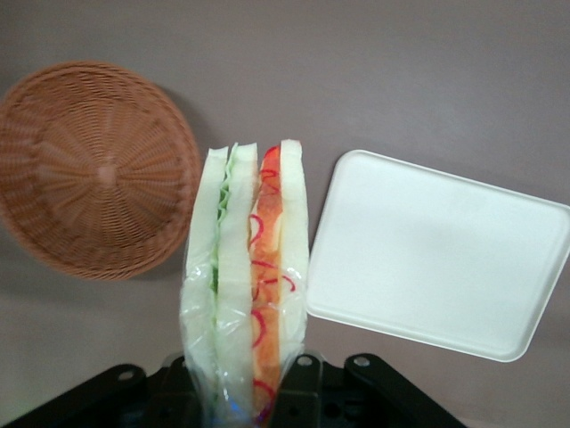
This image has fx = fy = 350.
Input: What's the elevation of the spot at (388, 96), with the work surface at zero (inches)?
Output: 0.0 inches
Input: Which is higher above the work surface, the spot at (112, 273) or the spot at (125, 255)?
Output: The spot at (112, 273)
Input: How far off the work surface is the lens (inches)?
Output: 20.3 inches
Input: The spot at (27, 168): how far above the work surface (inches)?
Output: 0.9 inches
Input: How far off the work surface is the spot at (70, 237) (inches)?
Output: 0.8 inches
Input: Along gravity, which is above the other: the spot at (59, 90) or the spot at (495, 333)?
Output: The spot at (59, 90)
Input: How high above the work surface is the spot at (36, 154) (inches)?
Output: 0.7 inches
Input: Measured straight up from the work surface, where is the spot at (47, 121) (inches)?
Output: 0.7 inches
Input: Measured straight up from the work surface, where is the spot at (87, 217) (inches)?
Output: 0.7 inches
